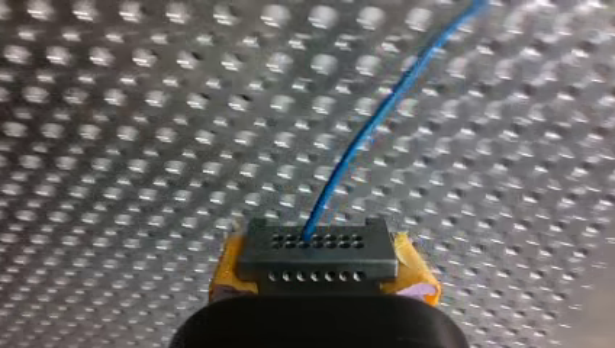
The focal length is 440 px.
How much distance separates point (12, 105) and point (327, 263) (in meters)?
0.195

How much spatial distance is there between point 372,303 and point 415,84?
0.140 metres

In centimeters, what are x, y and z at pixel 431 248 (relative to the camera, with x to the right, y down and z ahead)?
(7.3, 3.7, 26.0)

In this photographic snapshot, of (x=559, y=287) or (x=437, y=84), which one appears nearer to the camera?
(x=437, y=84)

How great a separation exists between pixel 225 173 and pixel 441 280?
15.1 centimetres

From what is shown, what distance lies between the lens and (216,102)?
0.210m

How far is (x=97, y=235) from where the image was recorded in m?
0.271

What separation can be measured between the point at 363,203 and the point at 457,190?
5.0cm

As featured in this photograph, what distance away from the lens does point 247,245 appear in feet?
0.388

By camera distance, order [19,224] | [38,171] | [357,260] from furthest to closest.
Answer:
[19,224], [38,171], [357,260]

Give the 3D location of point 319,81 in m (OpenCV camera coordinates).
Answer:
(0.005, -0.048, 0.200)

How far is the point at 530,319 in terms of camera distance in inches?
11.56

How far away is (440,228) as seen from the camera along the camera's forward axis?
25.0 cm

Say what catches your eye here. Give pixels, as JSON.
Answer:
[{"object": "blue cable", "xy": [377, 118]}]

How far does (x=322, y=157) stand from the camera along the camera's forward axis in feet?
0.739

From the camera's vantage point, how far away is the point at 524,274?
0.268 metres

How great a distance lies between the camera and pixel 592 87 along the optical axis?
194 mm

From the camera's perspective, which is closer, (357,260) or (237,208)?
(357,260)
